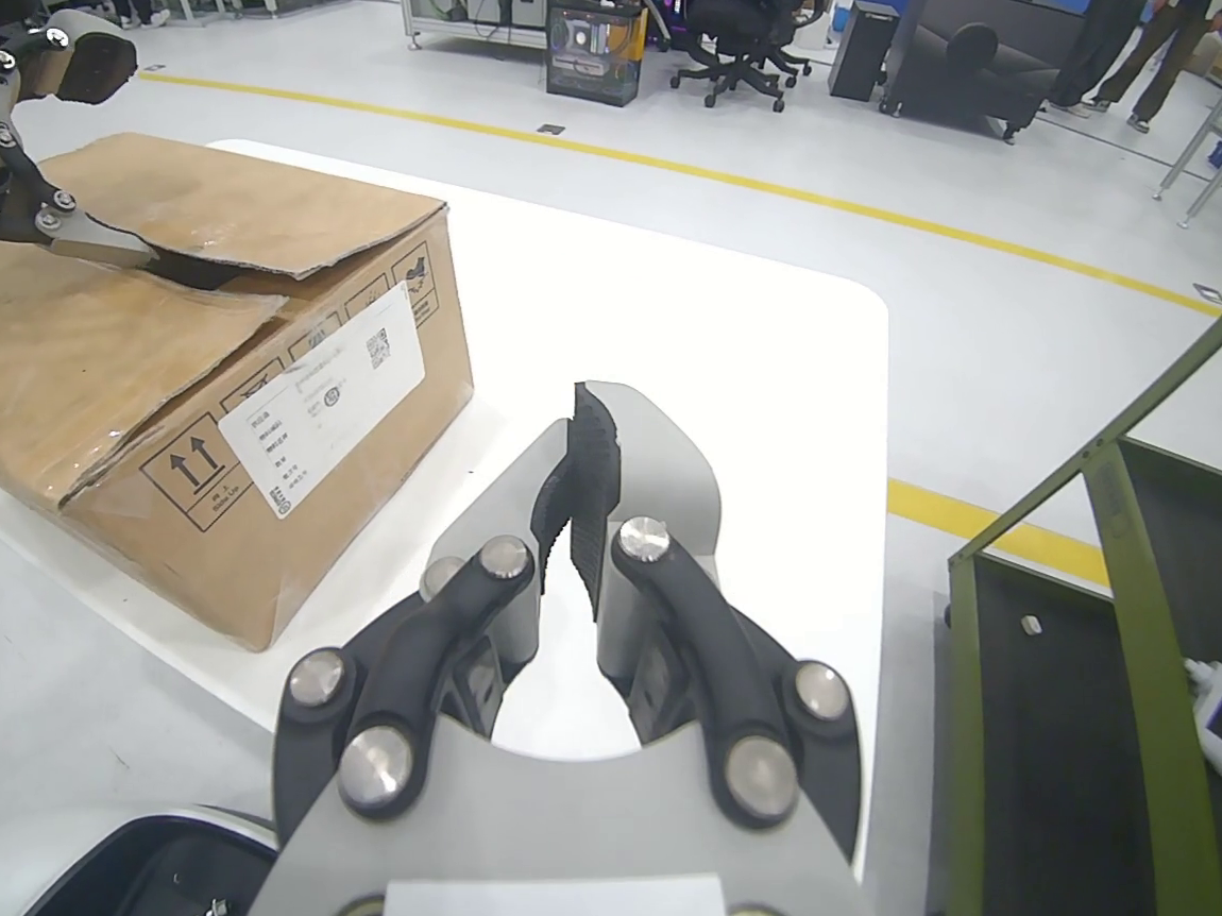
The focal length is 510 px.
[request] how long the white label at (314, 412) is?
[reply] Best guess, 4.8 in.
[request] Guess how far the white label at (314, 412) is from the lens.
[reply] 10.4 in or so.
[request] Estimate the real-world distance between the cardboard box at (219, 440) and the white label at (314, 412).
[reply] roughly 2.0 in
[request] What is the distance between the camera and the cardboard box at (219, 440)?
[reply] Depth: 8.6 in.
